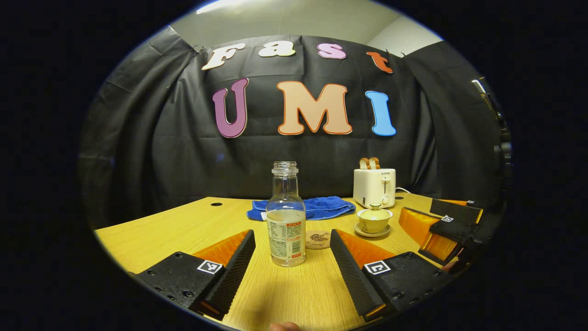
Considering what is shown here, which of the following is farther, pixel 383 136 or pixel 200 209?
pixel 383 136

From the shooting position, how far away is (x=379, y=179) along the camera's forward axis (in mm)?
453

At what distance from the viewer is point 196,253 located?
0.225 feet

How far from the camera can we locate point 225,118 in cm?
65.7

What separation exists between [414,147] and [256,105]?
95.8 centimetres

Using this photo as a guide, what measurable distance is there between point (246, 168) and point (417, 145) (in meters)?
1.01

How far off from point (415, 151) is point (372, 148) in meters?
0.35

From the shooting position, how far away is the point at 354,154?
67.2cm

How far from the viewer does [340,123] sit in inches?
25.86

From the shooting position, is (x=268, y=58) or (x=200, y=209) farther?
(x=268, y=58)

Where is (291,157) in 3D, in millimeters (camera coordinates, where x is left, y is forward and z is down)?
(12, 679, -48)

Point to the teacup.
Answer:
(374,220)

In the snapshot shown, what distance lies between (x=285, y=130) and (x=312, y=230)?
49.7 centimetres

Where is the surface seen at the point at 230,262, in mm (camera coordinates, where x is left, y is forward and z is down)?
(40, 67, 69)

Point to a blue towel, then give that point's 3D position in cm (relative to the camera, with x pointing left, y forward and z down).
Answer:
(317, 207), at (-7.7, 46.0, 14.9)

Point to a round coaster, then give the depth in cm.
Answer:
[317,240], 28.4 cm

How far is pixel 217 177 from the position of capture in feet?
2.22

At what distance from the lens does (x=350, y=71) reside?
0.64m

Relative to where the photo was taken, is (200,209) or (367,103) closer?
(200,209)

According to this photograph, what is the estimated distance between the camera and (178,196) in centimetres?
64.5
